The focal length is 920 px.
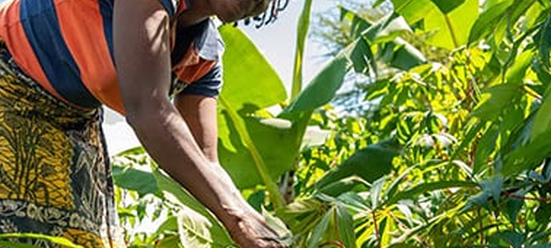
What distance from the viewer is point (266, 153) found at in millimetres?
2290

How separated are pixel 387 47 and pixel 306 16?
324mm

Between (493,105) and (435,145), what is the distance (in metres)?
0.90

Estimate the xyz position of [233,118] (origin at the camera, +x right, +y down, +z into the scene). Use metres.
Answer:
(-0.10, -0.01, 2.22)

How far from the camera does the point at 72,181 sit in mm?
1390

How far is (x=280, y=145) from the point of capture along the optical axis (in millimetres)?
2288

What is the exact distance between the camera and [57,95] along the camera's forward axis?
138cm

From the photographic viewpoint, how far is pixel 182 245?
42.6 inches

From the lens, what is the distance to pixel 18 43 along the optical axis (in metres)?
1.39

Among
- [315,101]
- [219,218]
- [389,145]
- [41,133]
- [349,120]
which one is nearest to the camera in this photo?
[219,218]

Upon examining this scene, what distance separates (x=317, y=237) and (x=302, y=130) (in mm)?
1390

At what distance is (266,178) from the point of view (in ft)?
7.22

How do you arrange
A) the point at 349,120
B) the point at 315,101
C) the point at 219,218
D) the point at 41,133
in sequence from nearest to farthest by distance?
the point at 219,218, the point at 41,133, the point at 315,101, the point at 349,120

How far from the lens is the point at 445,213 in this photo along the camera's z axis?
3.12ft

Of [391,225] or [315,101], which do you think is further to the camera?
[315,101]

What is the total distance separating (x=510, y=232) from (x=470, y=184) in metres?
0.05

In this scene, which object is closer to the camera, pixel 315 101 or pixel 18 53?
pixel 18 53

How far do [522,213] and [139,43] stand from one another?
0.64 m

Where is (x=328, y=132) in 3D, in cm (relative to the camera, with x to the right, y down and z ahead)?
(14, 2, 251)

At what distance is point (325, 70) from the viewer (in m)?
1.79

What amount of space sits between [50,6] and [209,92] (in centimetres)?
36

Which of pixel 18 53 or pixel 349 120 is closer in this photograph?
pixel 18 53

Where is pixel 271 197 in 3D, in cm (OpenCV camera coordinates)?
(-1, 18, 221)
